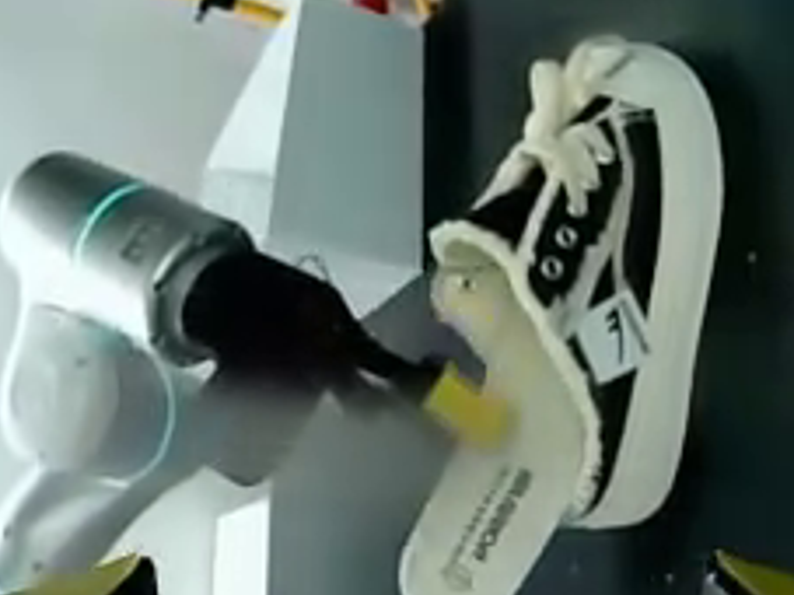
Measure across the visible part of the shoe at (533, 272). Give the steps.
True size: about 13.4 cm
Edge pixels: (435, 256), (704, 301)
Size in pixels = sqrt((704 - 435)^2 + (301 - 256)^2) = 273 px
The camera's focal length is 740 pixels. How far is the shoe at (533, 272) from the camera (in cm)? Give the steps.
Depth = focal length * true size / size in pixels = 740 * 13.4 / 273 = 36.3 cm
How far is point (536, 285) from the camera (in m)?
0.32
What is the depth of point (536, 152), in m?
0.35
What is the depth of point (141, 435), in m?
0.43
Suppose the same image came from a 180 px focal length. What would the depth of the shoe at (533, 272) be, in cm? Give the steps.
Depth = focal length * true size / size in pixels = 180 * 13.4 / 273 = 8.8 cm
